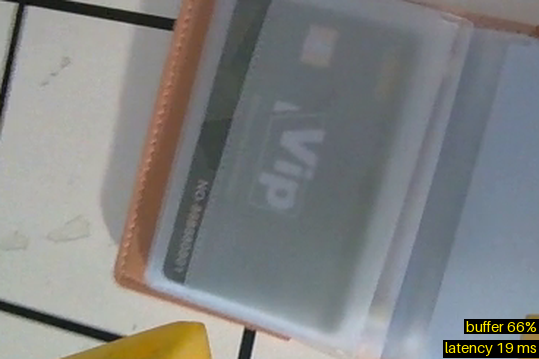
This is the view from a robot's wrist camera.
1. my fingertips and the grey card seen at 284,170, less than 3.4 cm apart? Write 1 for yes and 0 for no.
0
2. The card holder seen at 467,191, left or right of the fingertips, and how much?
Estimate: 3.0 cm to the right.
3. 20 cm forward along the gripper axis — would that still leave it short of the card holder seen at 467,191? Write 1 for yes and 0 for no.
0
